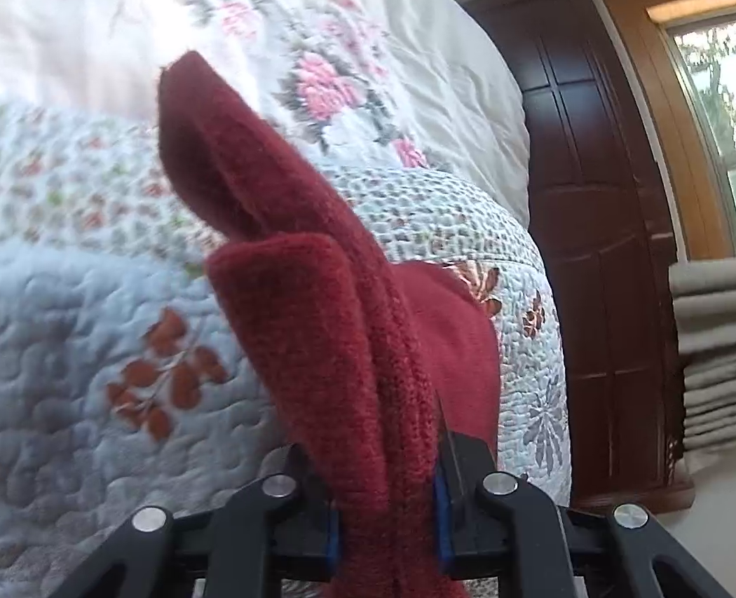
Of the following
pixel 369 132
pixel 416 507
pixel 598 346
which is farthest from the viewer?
pixel 598 346

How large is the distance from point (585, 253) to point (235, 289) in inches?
48.28

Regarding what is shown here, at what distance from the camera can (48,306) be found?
0.191m

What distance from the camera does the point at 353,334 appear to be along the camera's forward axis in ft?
0.316

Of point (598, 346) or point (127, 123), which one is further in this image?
point (598, 346)

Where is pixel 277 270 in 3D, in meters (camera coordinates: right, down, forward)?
(-0.020, -0.006, 0.094)

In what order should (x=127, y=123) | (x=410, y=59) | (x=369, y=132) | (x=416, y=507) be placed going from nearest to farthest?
(x=416, y=507) < (x=127, y=123) < (x=369, y=132) < (x=410, y=59)

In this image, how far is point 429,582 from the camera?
3.24 inches

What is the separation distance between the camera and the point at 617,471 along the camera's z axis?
102.5cm

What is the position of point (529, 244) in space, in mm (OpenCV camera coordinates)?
(301, -102, 760)

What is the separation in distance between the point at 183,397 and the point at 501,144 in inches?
40.95

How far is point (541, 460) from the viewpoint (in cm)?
72.3

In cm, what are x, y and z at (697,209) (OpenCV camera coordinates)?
(96.9, -26.2, 97.5)

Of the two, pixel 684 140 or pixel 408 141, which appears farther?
pixel 684 140

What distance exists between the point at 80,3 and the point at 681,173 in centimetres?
147.2

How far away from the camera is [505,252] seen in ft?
2.163

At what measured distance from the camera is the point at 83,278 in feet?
0.696

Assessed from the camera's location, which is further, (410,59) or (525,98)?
(525,98)

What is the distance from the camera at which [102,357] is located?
21.1 centimetres

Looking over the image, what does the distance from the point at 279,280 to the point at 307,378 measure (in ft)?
0.074

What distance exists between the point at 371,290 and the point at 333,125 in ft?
2.083

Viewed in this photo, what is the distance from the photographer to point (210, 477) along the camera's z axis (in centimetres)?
24.6
